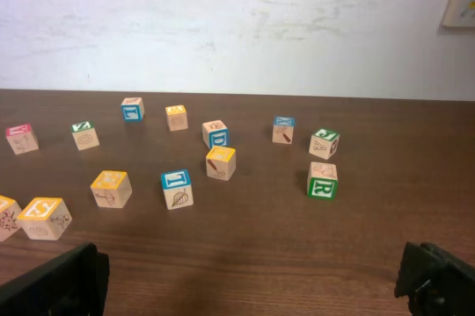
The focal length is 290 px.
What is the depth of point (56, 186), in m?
0.355
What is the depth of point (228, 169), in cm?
36.0
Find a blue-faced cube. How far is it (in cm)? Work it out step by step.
Position in the image: (215, 131)
Endpoints: (203, 135), (228, 132)
Size in pixels = √((228 - 203)² + (135 - 132)²) = 25 px
Real size ≈ 3.7 cm
Depth = focal length × real size / size in pixels = 290 × 3.7 / 25 = 42.9 cm
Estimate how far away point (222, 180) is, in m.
0.367
